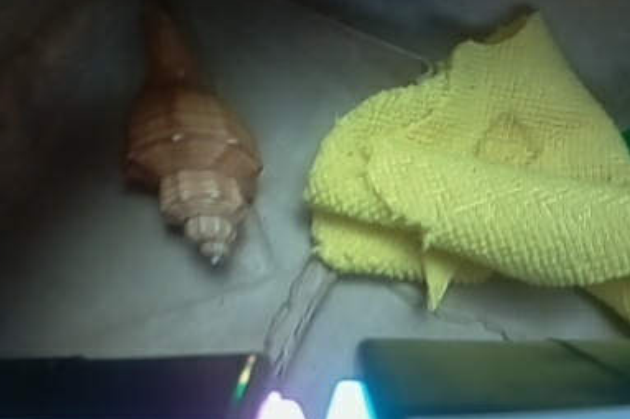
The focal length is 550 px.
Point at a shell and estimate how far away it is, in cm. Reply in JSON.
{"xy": [193, 153], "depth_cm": 13.3}
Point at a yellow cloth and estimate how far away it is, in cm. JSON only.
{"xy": [482, 170], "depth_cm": 12.8}
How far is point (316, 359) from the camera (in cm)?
14.2
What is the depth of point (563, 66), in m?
0.150
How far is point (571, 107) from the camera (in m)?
0.150
